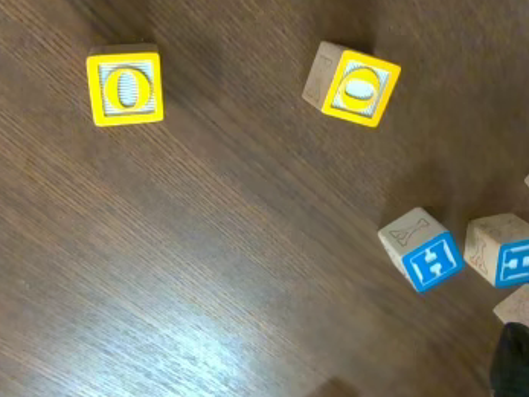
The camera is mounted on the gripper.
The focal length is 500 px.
Question: Laying a cloth over one half of the frame, right or left, which half leaves the yellow-faced wooden block at pixel <124, 64> uncovered?
Answer: right

Question: Someone told to hand over the left one of the yellow-faced wooden block at pixel <124, 64> and the pale square-edged wooden cube at pixel <503, 240>, as seen in this photo, gives the yellow-faced wooden block at pixel <124, 64>. Was that wrong?
Answer: no

